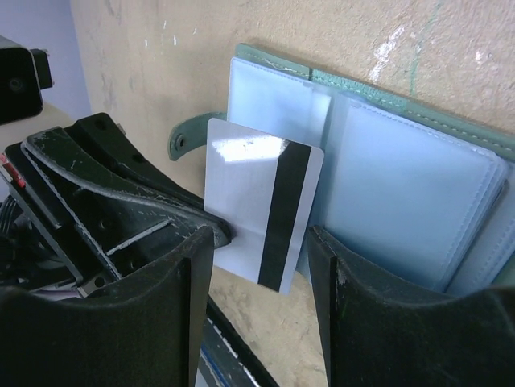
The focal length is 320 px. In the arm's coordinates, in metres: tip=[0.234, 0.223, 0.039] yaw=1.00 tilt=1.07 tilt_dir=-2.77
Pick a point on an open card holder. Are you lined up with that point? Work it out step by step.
Open card holder: at (402, 185)
Going straight down, the gripper lands at: (267, 229)
Error right in the image ~ 0.058 m
Error up in the image ~ 0.035 m
Image right, in the arm's axes = (cos(yaw), sin(yaw)) = (cos(1.00), sin(1.00)) = (0.540, 0.841)
Image up, in the arm's axes = (-sin(yaw), cos(yaw)) = (-0.841, 0.540)
Move = error right * image right + error up * image up = 0.058 * (0.540, 0.841) + 0.035 * (-0.841, 0.540) = (0.002, 0.068) m
New position = tip + move = (0.234, 0.223) + (0.002, 0.068) = (0.236, 0.291) m
Length of the move = sqrt(0.002**2 + 0.068**2) = 0.068 m
Lined up (within 0.02 m)? 0.068 >= 0.02, so no
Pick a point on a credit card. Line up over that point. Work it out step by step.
Credit card: at (249, 185)
Going straight down, the gripper lands at: (267, 229)
Error right in the image ~ -0.007 m
Error up in the image ~ 0.020 m
Image right, in the arm's axes = (cos(yaw), sin(yaw)) = (cos(1.00), sin(1.00)) = (0.540, 0.841)
Image up, in the arm's axes = (-sin(yaw), cos(yaw)) = (-0.841, 0.540)
Move = error right * image right + error up * image up = -0.007 * (0.540, 0.841) + 0.020 * (-0.841, 0.540) = (-0.021, 0.005) m
New position = tip + move = (0.234, 0.223) + (-0.021, 0.005) = (0.213, 0.228) m
Length of the move = sqrt((-0.021)**2 + 0.005**2) = 0.022 m
Lined up already (within 0.02 m)? 0.022 >= 0.02, so no
